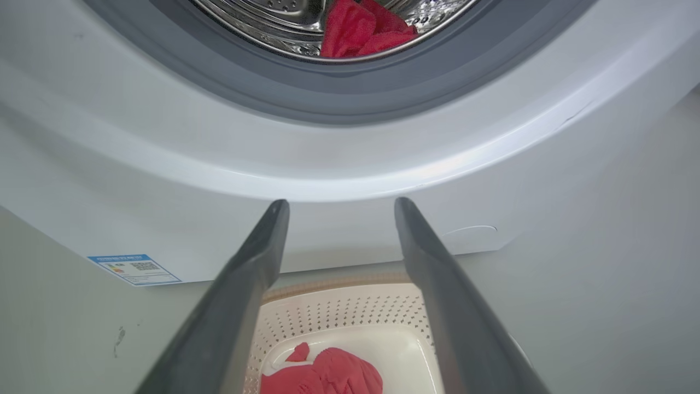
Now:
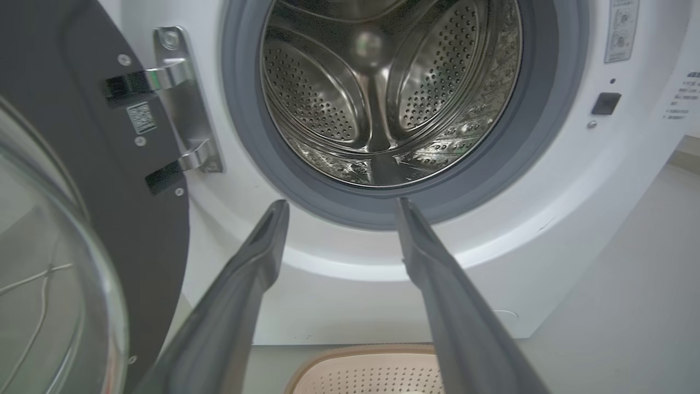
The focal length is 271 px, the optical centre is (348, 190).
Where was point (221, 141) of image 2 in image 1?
out of view
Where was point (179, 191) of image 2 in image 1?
out of view
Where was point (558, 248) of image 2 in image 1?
[571, 151]
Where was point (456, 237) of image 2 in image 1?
[445, 136]
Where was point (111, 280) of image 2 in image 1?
out of view
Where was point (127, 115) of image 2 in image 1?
out of view
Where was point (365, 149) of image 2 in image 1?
[318, 27]
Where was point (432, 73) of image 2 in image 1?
out of view
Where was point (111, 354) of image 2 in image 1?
out of view
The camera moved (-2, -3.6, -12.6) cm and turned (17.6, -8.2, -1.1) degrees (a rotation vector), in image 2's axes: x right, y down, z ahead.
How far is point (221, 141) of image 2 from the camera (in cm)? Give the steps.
In image 1: out of view, so can't triangulate
Depth: about 28.5 cm
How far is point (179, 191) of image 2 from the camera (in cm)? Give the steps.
In image 1: out of view, so can't triangulate
Depth: about 24.7 cm
